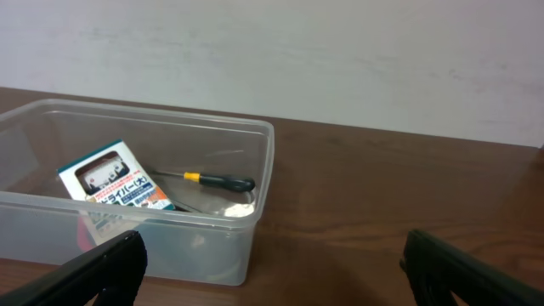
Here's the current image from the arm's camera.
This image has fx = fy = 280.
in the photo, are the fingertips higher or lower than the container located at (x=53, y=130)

The fingertips are lower in the photo.

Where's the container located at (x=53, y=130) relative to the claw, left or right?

Left!

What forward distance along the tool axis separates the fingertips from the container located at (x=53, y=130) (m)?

Still 0.266 m.

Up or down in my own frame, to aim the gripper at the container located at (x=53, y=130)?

Go down.

